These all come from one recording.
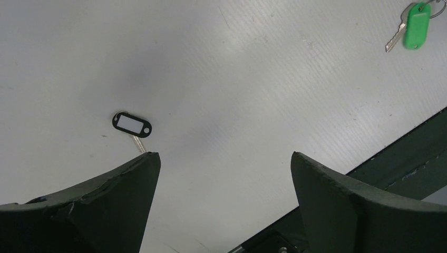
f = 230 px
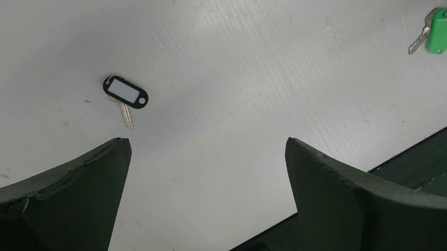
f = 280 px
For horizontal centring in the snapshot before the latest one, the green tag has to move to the left.
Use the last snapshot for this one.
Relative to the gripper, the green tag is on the right.
